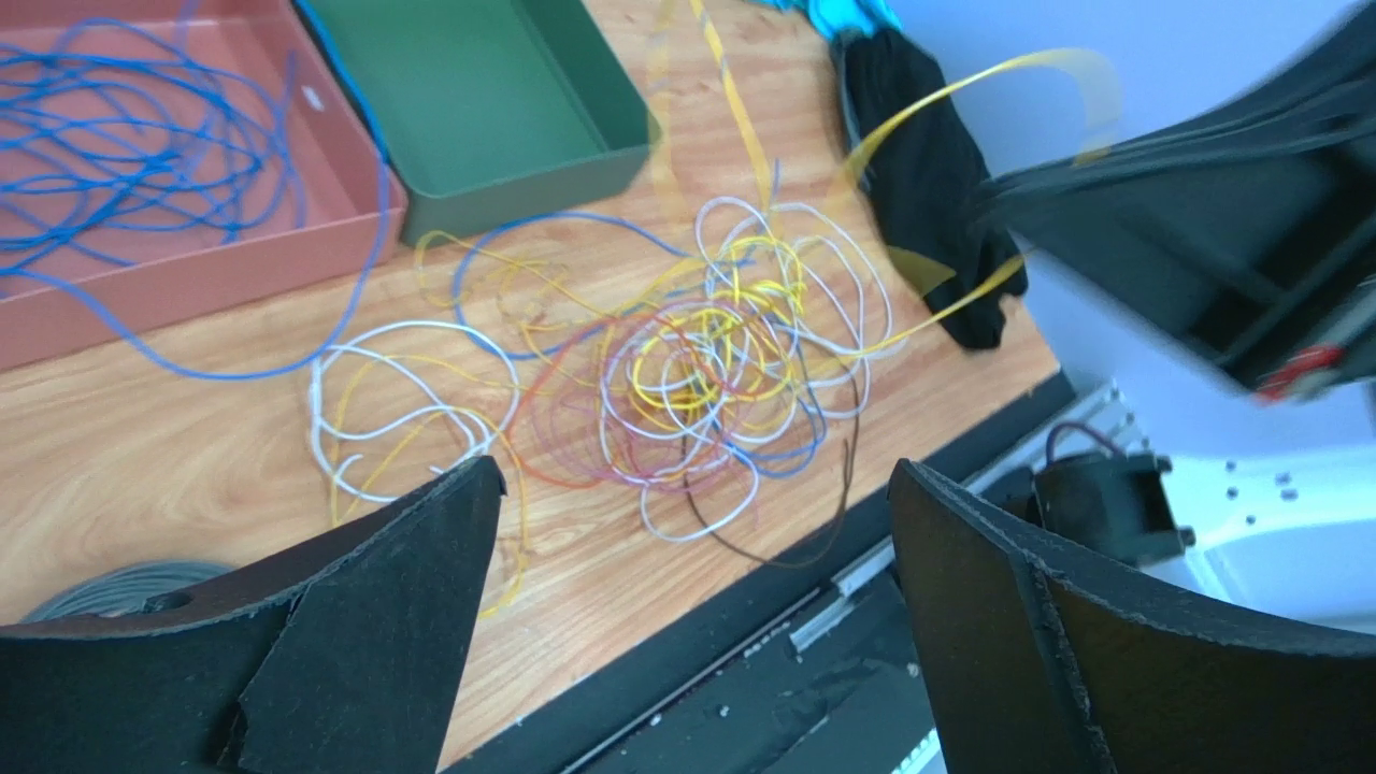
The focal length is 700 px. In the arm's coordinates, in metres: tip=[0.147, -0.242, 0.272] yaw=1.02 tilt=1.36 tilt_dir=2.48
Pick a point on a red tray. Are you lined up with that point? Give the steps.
Red tray: pixel (194, 275)
Spot straight below the gripper: (462, 625)
Offset right in the image ≈ -0.152 m
Offset up in the image ≈ 0.138 m
Image right, in the arm's axes = (cos(yaw), sin(yaw)) = (cos(1.02), sin(1.02)) = (0.523, 0.852)
Image up, in the arm's axes = (-sin(yaw), cos(yaw)) = (-0.852, 0.523)
Move = offset right × image right + offset up × image up = -0.152 × (0.523, 0.852) + 0.138 × (-0.852, 0.523) = (-0.197, -0.057) m
Target = tip + move = (0.147, -0.242) + (-0.197, -0.057) = (-0.050, -0.299) m
Distance to move = √((-0.197)² + (-0.057)²) = 0.205 m
Lined up (within 0.02 m)? 0.205 ≥ 0.02, so no
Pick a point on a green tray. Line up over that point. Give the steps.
Green tray: pixel (489, 79)
Spot straight below the gripper: (462, 625)
Offset right in the image ≈ -0.042 m, ignoring height (the point only appears right of the landing spot because of the viewpoint)
Offset up in the image ≈ 0.368 m
Image right, in the arm's axes = (cos(yaw), sin(yaw)) = (cos(1.02), sin(1.02)) = (0.523, 0.852)
Image up, in the arm's axes = (-sin(yaw), cos(yaw)) = (-0.852, 0.523)
Move = offset right × image right + offset up × image up = -0.042 × (0.523, 0.852) + 0.368 × (-0.852, 0.523) = (-0.336, 0.157) m
Target = tip + move = (0.147, -0.242) + (-0.336, 0.157) = (-0.189, -0.085) m
Distance to move = √((-0.336)² + 0.157²) = 0.371 m
Lined up before moving (within 0.02 m)? 0.371 ≥ 0.02, so no
